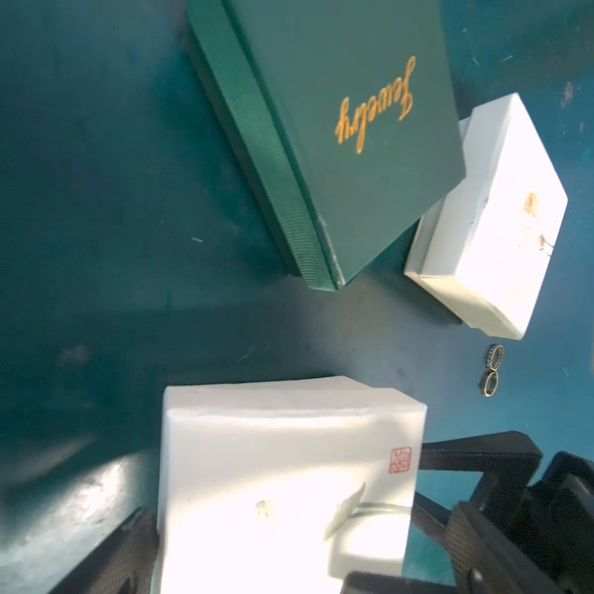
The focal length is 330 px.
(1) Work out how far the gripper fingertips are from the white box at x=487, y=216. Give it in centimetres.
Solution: 13.8 cm.
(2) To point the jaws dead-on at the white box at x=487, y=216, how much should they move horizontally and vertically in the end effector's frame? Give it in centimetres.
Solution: Right 8.4 cm, then up 5.7 cm.
